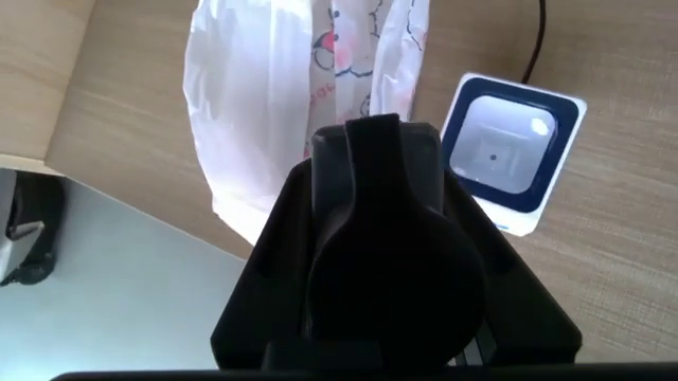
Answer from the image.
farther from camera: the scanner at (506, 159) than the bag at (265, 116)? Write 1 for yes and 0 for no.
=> 0
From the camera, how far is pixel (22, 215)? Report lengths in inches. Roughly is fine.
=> 52 in.
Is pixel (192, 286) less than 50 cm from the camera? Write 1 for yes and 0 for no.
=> 0
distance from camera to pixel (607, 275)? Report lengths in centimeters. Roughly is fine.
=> 29 cm.
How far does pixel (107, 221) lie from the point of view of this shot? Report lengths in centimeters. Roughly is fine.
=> 143 cm.
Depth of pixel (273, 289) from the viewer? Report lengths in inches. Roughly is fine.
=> 3 in.
